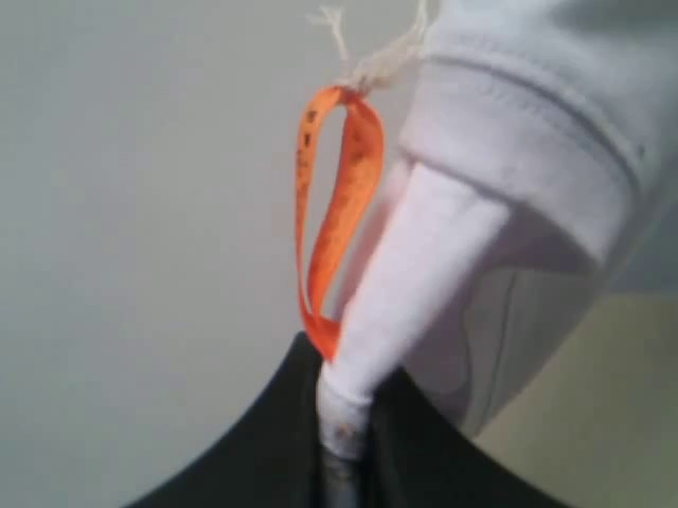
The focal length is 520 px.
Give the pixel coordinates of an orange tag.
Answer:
(337, 202)

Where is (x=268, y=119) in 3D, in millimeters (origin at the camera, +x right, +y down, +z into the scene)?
(-43, -69, 325)

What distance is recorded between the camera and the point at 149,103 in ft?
0.980

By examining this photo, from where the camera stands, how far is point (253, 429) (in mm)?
77

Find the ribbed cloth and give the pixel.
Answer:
(403, 287)

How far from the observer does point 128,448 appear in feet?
1.184

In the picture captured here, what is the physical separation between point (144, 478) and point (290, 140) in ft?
0.854

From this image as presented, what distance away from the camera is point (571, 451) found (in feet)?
0.863

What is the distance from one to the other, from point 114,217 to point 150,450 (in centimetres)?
17.2

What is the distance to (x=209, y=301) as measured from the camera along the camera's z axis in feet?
1.147

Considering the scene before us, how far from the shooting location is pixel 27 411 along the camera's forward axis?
12.79 inches

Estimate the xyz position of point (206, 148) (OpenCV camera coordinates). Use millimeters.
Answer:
(-79, -49, 315)

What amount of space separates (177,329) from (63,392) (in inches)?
3.02

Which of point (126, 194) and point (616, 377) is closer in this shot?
point (616, 377)

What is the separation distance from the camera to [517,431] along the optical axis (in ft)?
0.966

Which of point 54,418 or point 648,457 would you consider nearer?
point 648,457

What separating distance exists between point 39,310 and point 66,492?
13.6 centimetres

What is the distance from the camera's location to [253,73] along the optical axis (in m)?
0.312

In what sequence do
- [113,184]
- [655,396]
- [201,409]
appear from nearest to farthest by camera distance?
1. [655,396]
2. [113,184]
3. [201,409]
